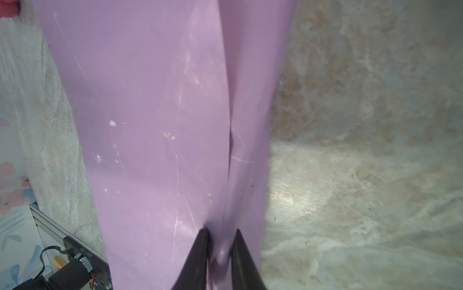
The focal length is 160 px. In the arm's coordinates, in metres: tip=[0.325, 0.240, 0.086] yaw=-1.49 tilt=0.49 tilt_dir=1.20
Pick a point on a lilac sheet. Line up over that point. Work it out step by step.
Lilac sheet: pixel (167, 69)
Where the gripper would land: (218, 238)
Gap right in the picture ≈ -0.016 m
Gap up in the picture ≈ 0.084 m
Picture right, in the arm's axes = (cos(yaw), sin(yaw)) = (cos(-1.49), sin(-1.49)) = (0.081, -0.997)
Picture up, in the arm's axes = (-sin(yaw), cos(yaw)) = (0.997, 0.081)
Move = gap right · picture right + gap up · picture up = -0.016 · (0.081, -0.997) + 0.084 · (0.997, 0.081) = (0.082, 0.023) m
Goal = tip + move = (0.325, 0.240) + (0.082, 0.023) = (0.407, 0.263) m
Distance to move = √(0.082² + 0.023²) = 0.085 m
Lined up to begin with (within 0.02 m)? 0.085 ≥ 0.02, so no
